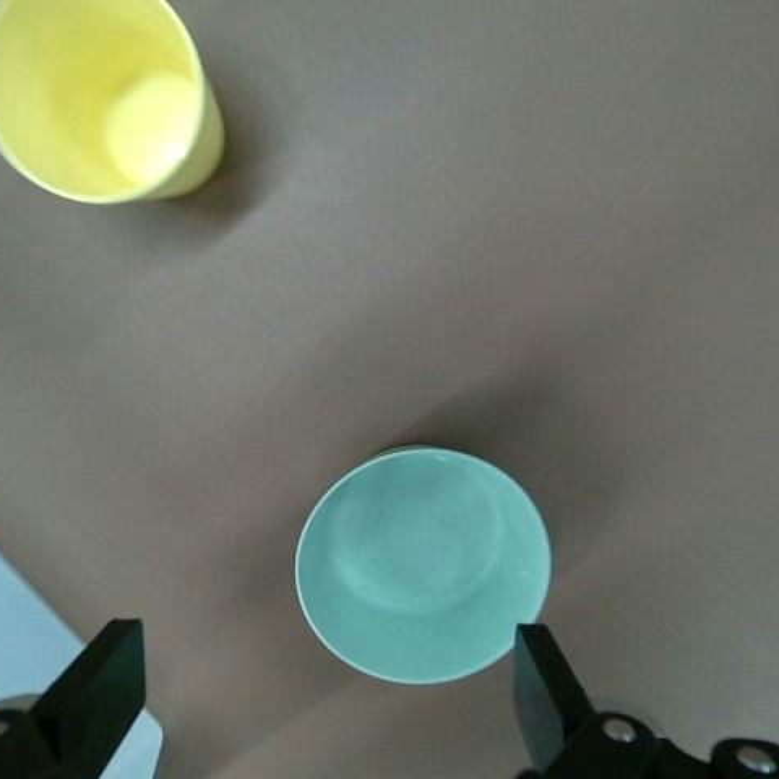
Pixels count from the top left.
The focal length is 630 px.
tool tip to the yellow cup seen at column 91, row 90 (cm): 23.0
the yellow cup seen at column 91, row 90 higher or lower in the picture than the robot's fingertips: higher
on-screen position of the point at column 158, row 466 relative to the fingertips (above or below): above
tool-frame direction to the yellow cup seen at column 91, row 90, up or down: up
